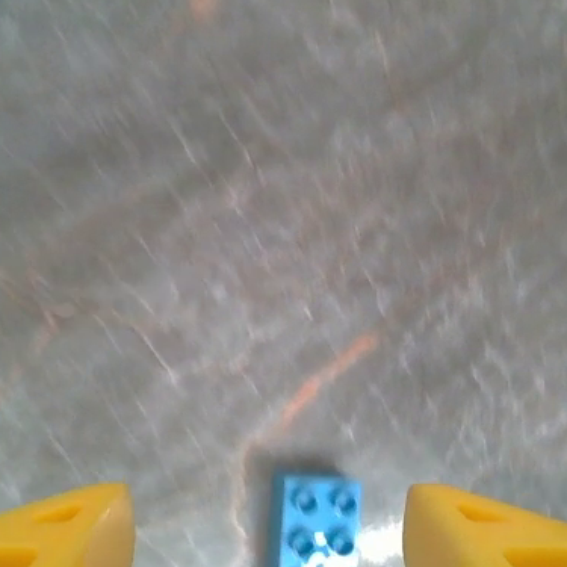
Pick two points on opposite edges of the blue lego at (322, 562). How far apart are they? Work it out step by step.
Physical size: about 3.3 cm
Edge pixels: (275, 560), (357, 564)
Size in the image = sqrt((357 - 275)^2 + (564 - 560)^2) = 82 px
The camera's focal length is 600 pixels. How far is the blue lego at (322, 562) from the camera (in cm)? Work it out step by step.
Distance = focal length * physical size / size in the image = 600 * 3.3 / 82 = 24.1 cm
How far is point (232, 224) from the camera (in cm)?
25.4
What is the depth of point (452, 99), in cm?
29.0
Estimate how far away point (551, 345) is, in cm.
28.8
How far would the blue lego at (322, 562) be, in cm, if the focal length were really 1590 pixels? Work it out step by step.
Distance = focal length * physical size / size in the image = 1590 * 3.3 / 82 = 64.0 cm
